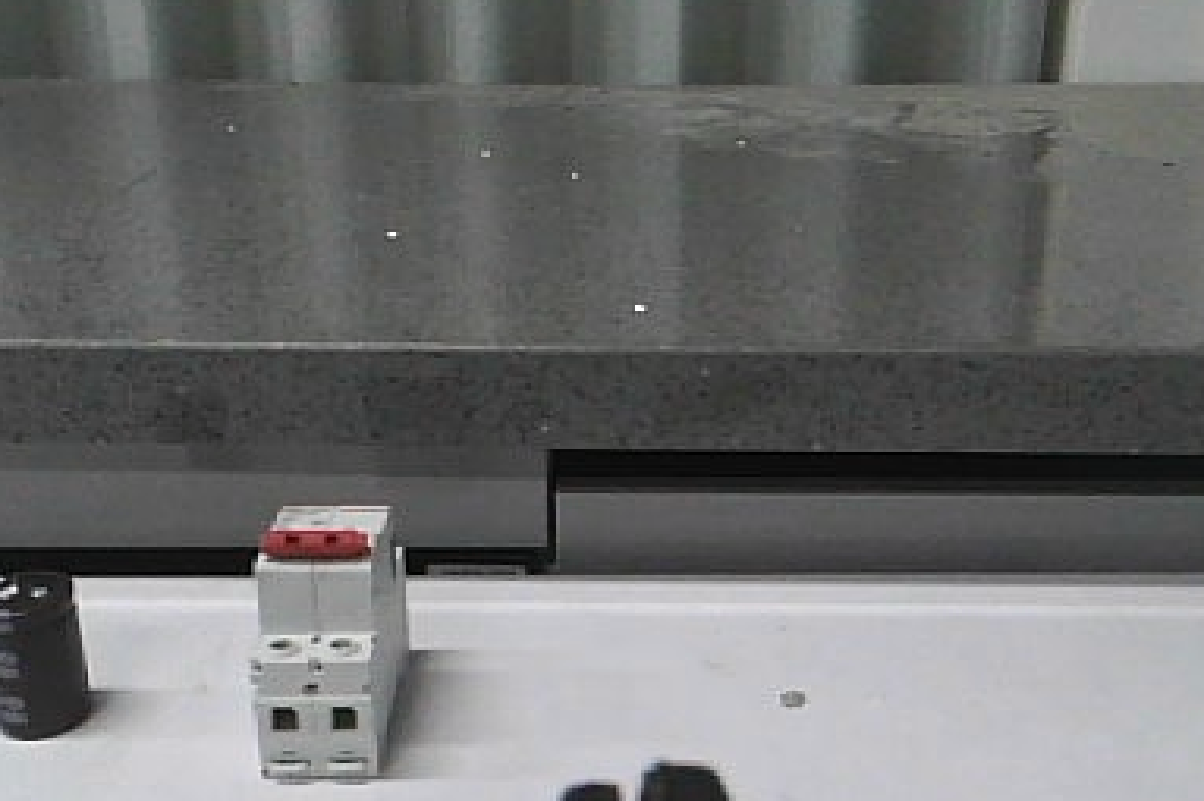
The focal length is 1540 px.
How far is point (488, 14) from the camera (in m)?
1.074
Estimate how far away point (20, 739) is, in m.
0.496
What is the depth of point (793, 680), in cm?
52.6
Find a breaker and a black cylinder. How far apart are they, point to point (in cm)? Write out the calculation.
Breaker: at (331, 563), depth ≈ 45.8 cm
Black cylinder: at (29, 636), depth ≈ 47.6 cm
Offset in the image plane ≈ 9.8 cm
Depth offset = 47.6 - 45.8 = 1.8 cm
Total distance = √(offset in the image plane² + depth offset²) = √(9.8² + 1.8²) = 10.0 cm
